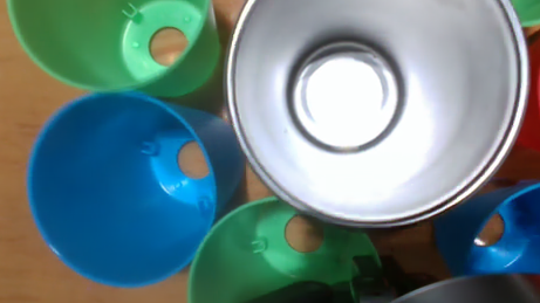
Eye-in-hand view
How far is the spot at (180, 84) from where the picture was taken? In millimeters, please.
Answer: Around 240 millimeters
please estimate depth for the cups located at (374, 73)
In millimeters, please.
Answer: Around 286 millimeters
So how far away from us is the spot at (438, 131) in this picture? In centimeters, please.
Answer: Around 21.0 centimeters
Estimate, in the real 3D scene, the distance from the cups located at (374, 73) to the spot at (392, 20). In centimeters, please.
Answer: Around 6.7 centimeters
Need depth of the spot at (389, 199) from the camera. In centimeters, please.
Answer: Around 18.6 centimeters
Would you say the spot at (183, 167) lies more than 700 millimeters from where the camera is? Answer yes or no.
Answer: No
